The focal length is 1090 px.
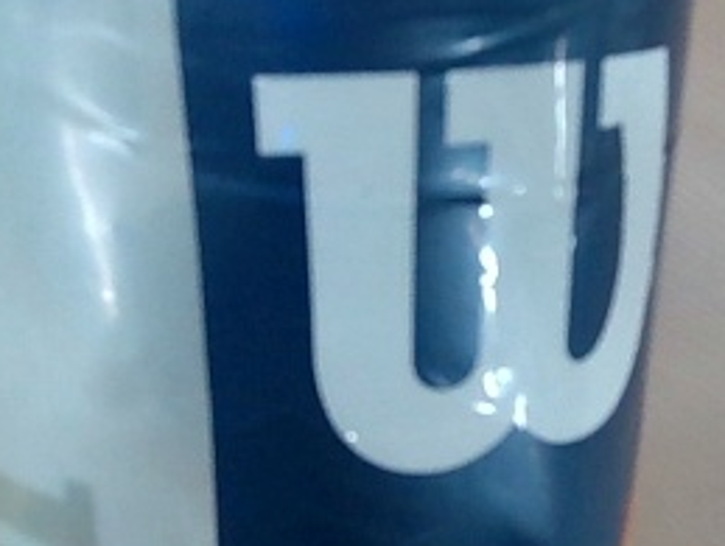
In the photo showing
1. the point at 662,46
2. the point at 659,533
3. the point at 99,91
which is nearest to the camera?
the point at 99,91

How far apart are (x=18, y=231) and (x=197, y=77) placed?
0.072ft

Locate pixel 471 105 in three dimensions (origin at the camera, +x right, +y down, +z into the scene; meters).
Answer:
(0.009, -0.014, 0.089)

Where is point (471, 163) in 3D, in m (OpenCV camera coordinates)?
(0.009, -0.009, 0.090)

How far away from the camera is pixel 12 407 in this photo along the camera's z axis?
9.8 centimetres

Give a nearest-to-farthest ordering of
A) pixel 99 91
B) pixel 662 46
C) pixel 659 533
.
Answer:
pixel 99 91, pixel 662 46, pixel 659 533

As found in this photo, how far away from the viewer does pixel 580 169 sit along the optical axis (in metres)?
0.096

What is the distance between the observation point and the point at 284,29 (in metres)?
0.085

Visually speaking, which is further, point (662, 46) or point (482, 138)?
point (662, 46)

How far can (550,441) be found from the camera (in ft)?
0.333

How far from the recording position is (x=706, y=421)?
228 mm

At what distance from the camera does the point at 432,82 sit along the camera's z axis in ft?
0.287

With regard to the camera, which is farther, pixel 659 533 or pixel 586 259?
pixel 659 533

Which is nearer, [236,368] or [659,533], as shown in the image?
[236,368]

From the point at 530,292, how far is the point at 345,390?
0.019m

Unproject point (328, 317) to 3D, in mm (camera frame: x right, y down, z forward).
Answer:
(-3, 4, 90)

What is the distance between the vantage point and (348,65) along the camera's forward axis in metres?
0.086

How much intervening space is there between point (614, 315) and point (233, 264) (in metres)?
0.047

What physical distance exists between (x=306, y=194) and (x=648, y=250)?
55mm

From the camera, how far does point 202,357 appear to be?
0.298ft

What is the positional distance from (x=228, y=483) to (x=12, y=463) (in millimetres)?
22

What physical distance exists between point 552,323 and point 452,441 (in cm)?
1.4

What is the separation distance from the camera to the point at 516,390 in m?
0.098
